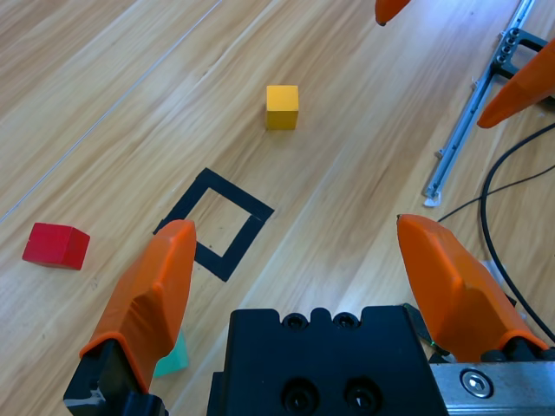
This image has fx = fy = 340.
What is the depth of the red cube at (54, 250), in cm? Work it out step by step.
Real size: about 4.2 cm
Edge pixels: (51, 266), (61, 226)
Size in the image = sqrt((61 - 51)^2 + (266 - 226)^2) = 41 px
Distance from the camera = focal length * real size / size in the image = 340 * 4.2 / 41 = 34.8 cm
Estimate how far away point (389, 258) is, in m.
0.396
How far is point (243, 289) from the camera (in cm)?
37.6
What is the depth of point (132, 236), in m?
0.390
